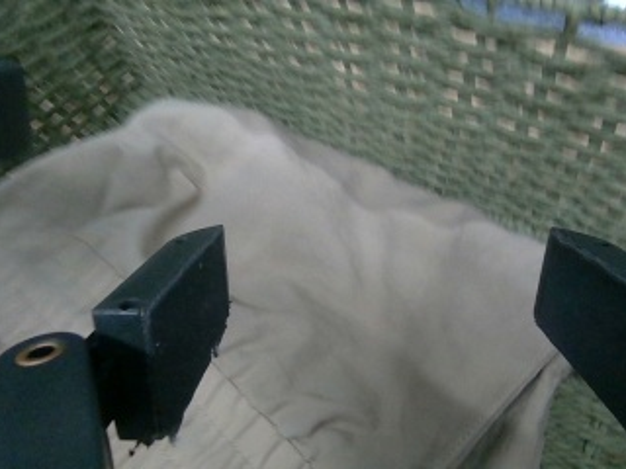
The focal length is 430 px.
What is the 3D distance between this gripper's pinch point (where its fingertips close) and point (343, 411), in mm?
63

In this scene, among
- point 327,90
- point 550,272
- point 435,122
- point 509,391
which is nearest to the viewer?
point 550,272

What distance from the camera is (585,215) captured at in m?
0.177

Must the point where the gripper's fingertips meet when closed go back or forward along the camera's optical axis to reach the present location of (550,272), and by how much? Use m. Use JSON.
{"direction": "back", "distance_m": 0.024}

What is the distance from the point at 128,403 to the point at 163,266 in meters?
0.023

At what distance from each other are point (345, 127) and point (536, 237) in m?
0.112

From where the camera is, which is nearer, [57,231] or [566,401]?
[566,401]

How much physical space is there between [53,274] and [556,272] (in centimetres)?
19.9

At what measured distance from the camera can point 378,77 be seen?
0.609 feet

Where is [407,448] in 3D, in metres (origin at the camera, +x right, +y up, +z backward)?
(0.029, -0.066, -0.128)

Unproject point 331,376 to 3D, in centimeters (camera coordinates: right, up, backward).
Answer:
(0.7, -5.2, -15.6)

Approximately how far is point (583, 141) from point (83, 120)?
29.6 cm

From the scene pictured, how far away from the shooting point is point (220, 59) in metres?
0.243

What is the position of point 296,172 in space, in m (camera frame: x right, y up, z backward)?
(-0.008, 0.031, -0.217)

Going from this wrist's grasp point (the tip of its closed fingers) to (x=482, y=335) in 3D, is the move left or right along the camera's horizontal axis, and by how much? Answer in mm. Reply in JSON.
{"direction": "right", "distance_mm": 41}

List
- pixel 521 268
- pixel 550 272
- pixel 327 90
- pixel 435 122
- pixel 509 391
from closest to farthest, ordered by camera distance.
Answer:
pixel 550 272 < pixel 509 391 < pixel 521 268 < pixel 435 122 < pixel 327 90

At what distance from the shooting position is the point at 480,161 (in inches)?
7.47

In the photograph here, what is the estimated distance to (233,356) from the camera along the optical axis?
0.165m

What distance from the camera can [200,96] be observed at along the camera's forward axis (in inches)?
11.40

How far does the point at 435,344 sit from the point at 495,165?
0.087 meters

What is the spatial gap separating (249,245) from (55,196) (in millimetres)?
104

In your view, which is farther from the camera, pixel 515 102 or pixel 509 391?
pixel 515 102

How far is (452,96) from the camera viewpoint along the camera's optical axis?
0.171 meters

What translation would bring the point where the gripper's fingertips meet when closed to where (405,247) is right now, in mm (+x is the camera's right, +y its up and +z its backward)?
(27, 1, -85)

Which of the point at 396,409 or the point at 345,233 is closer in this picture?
the point at 396,409

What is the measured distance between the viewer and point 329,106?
21.8 cm

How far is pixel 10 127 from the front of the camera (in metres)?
0.106
